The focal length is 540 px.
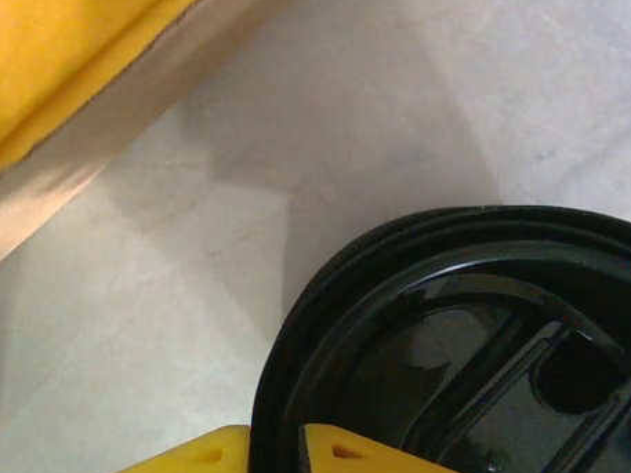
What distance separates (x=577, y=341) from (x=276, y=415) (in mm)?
59

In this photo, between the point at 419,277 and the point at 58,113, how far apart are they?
71 mm

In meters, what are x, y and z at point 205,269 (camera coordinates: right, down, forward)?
(-0.030, 0.009, 0.144)

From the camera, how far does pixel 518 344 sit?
10.7 centimetres

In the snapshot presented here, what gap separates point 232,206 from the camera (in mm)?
141

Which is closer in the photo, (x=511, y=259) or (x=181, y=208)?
(x=511, y=259)

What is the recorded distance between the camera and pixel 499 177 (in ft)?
0.466

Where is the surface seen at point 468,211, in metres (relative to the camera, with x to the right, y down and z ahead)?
(0.027, -0.004, 0.097)

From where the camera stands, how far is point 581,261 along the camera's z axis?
96mm

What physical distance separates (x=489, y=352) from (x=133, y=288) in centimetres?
9.1

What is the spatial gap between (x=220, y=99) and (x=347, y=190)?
0.040 meters

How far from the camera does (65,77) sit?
0.324ft

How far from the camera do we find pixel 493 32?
13.5 centimetres

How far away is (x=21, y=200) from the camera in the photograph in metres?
0.102

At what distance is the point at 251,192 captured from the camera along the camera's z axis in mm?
140

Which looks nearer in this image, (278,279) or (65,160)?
(65,160)

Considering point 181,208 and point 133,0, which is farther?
point 181,208

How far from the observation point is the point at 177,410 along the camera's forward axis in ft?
0.496

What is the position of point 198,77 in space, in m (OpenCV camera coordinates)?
(-0.028, -0.038, 0.128)

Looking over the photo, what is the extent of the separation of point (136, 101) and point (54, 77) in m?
0.016
